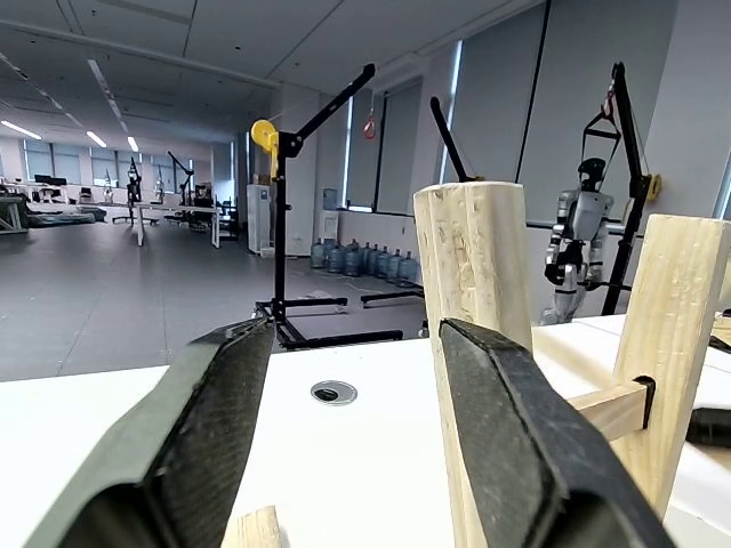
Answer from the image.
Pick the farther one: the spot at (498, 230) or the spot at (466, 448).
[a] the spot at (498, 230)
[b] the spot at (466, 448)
a
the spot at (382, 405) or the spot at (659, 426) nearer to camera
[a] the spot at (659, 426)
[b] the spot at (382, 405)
a
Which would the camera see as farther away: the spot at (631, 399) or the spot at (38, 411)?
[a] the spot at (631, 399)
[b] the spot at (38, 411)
b
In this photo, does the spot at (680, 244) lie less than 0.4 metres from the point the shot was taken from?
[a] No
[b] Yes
b
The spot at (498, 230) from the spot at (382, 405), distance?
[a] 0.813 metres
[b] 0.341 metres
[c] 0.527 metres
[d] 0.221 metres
b
